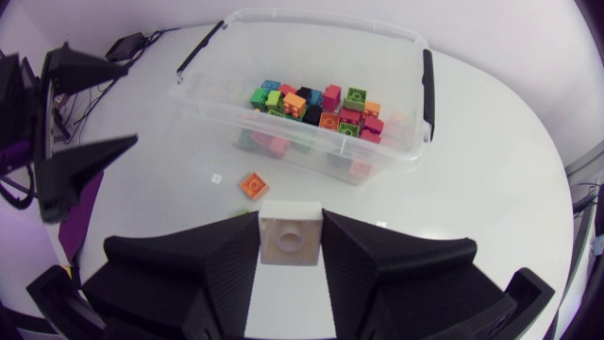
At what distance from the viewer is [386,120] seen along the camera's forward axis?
31.4 centimetres

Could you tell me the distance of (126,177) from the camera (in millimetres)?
393

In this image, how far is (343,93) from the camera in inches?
13.70

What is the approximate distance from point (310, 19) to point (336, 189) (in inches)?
9.90

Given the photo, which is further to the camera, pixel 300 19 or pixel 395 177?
pixel 395 177

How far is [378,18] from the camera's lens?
42.0 cm

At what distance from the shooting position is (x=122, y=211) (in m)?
0.36

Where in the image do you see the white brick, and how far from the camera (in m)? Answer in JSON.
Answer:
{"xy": [290, 239], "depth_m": 0.096}

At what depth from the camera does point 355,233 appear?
0.06 metres

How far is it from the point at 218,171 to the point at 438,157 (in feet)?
1.28

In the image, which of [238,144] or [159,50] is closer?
[238,144]

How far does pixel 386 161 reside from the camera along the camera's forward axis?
0.510ft

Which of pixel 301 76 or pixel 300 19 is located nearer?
pixel 300 19

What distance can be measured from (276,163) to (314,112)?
103 millimetres

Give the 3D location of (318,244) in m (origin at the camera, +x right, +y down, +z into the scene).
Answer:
(0.012, 0.040, 0.096)

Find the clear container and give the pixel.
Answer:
(326, 18)

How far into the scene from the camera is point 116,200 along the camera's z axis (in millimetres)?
375

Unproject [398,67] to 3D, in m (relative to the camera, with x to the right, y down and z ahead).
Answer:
(0.146, -0.127, 0.253)

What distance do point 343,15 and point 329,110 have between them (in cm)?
15.9
